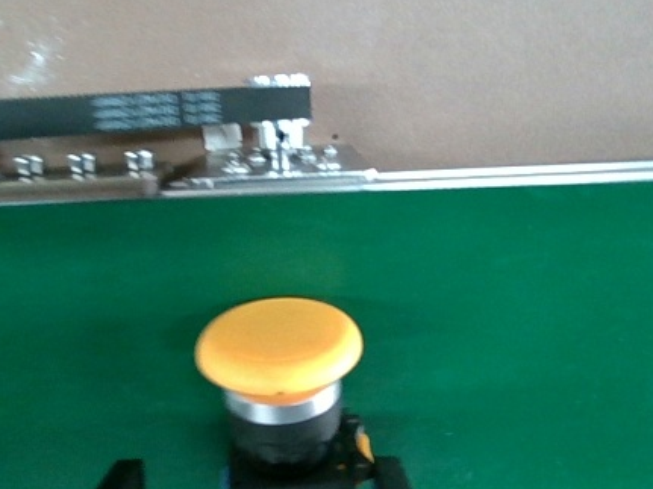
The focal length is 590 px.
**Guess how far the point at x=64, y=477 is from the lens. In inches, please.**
about 6.6in

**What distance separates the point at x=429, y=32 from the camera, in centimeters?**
about 21.0cm

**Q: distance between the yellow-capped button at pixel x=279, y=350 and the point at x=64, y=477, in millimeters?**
about 84mm

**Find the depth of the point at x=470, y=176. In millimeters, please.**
about 156mm

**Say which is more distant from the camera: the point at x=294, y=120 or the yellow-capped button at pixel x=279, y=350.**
the point at x=294, y=120

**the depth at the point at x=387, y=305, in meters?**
about 0.160m

